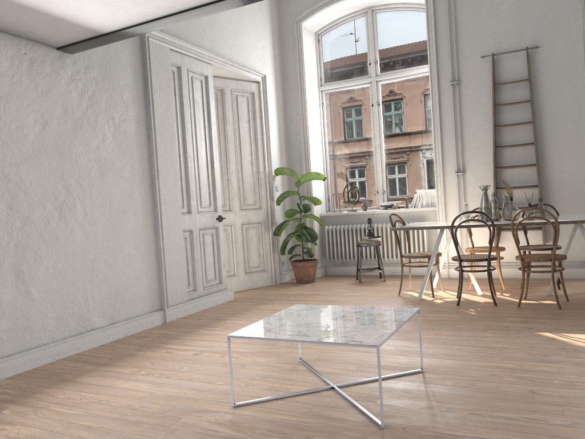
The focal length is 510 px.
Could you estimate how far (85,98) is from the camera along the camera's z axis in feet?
14.2

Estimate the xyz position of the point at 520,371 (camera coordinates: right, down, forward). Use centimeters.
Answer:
(135, 88, 300)

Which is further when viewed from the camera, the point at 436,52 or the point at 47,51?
the point at 436,52

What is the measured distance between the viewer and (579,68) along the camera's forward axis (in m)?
5.88

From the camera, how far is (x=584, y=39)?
5812 millimetres

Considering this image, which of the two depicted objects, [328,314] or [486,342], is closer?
[328,314]

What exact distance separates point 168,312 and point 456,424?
337 cm

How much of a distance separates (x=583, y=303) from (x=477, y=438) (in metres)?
3.12

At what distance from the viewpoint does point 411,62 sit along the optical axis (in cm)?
724

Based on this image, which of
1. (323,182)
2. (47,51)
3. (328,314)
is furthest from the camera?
(323,182)

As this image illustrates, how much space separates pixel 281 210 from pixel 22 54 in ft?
13.7

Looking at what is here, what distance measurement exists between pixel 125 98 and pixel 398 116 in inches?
161

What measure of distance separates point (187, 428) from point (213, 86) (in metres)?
4.90

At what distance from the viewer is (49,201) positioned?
13.0ft

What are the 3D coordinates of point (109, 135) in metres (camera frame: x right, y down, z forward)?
(-1.64, -0.79, 4.54)

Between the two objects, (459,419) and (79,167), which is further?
(79,167)

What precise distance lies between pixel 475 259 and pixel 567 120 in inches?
94.5

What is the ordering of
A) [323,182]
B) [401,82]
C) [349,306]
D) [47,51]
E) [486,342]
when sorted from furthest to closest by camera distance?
1. [323,182]
2. [401,82]
3. [47,51]
4. [486,342]
5. [349,306]

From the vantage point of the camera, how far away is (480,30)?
6.33 metres

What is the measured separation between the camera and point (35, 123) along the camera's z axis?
3.88 meters

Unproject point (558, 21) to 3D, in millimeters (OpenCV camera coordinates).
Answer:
(3122, -2375, 5948)

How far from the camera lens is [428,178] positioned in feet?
23.7

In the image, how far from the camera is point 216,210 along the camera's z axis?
599cm
